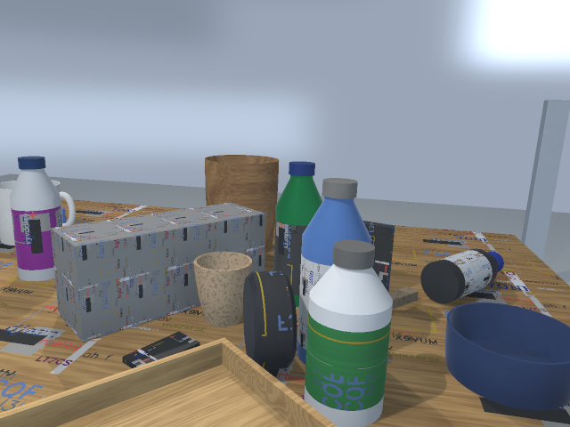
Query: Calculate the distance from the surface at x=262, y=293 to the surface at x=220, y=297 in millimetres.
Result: 101 millimeters
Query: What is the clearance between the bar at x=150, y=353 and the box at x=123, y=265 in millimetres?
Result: 46 millimeters
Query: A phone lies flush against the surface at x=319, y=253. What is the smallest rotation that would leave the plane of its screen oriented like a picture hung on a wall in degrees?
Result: 0°
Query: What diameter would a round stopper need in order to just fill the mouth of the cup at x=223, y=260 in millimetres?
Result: 55 millimeters
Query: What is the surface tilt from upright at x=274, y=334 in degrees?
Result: 10°
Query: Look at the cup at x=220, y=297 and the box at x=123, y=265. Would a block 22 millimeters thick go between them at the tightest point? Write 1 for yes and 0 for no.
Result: 0
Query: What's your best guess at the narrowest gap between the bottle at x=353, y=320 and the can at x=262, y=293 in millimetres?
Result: 12 millimeters
